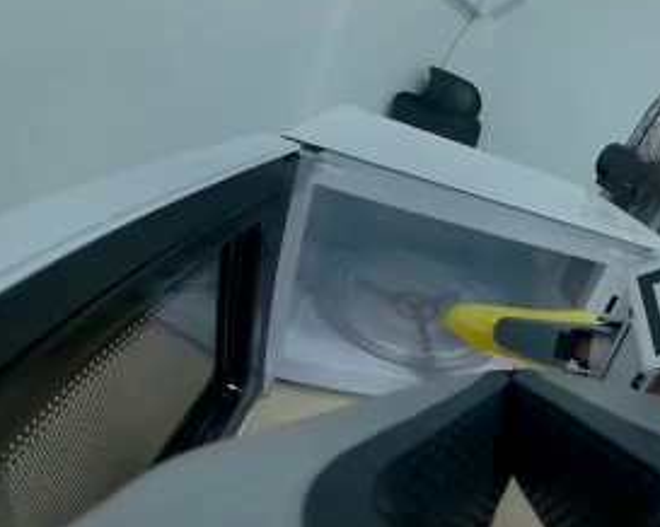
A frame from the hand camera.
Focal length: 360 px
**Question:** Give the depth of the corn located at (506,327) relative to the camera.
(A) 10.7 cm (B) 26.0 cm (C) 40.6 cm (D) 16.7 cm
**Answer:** (B) 26.0 cm

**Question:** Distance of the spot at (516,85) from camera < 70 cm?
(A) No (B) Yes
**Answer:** (A) No

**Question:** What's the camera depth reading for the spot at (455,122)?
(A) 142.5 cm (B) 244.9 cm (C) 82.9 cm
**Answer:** (A) 142.5 cm

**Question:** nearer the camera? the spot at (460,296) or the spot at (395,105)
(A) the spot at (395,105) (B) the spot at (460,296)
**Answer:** (B) the spot at (460,296)

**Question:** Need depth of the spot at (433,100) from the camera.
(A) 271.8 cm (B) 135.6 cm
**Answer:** (B) 135.6 cm

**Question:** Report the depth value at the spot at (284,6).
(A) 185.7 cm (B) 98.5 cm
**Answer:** (B) 98.5 cm

